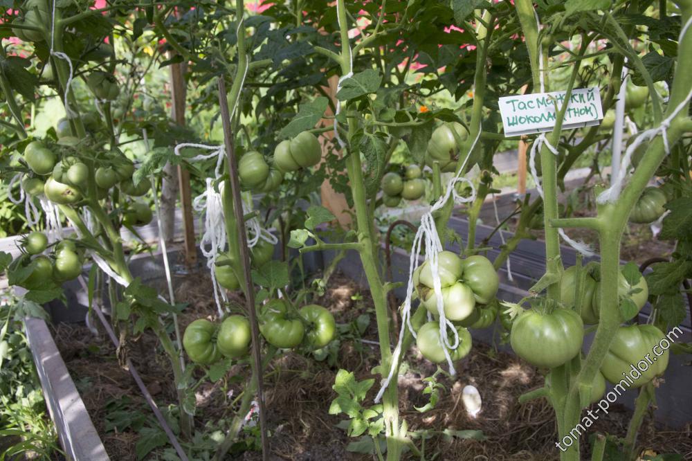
### depth of the green tomato @ column 547, row 336
A rough figure will do. Tell me briefly.
0.69m or so.

### depth of the metal rod @ column 243, row 259
A rough figure will do. Tell me briefly.
0.88m or so.

### depth of the green leaf @ column 305, row 118
A rough figure will do. Tell me briefly.
0.85m or so.

